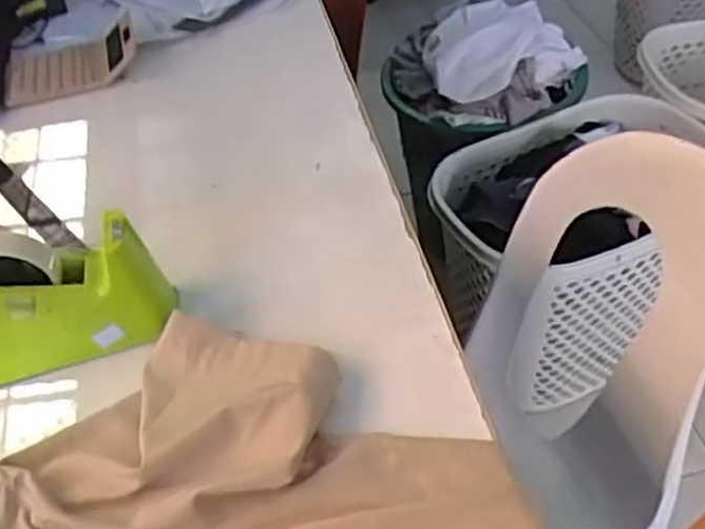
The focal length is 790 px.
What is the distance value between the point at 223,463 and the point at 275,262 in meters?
0.215

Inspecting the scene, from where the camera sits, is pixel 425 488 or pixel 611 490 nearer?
pixel 425 488

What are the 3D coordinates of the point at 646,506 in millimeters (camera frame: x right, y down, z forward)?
(287, 236, 779)

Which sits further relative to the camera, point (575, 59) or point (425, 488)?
point (575, 59)

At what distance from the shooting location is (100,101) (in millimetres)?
904

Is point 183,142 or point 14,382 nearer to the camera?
point 14,382

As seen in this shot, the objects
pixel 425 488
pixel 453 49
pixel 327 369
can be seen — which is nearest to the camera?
pixel 425 488

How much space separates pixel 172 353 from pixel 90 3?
63.9cm

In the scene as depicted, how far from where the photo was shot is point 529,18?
128.7cm

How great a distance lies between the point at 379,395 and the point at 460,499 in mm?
104

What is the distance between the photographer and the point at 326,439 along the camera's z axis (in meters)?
0.576

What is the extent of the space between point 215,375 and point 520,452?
42.1cm

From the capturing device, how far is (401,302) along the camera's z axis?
0.665 metres

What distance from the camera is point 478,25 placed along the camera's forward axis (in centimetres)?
129.7

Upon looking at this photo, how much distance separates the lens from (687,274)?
28.55 inches

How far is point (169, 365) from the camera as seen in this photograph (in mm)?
624

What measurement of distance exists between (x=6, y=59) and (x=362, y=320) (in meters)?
0.633

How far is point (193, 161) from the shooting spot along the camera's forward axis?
82.8cm

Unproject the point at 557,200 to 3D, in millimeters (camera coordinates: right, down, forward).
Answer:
(194, -61, 740)

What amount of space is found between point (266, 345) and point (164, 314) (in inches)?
4.12

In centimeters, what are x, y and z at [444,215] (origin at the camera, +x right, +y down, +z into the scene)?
(12.7, -6.7, 108.3)

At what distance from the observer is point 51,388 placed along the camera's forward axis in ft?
2.098

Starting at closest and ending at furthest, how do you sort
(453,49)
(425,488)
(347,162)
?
(425,488), (347,162), (453,49)
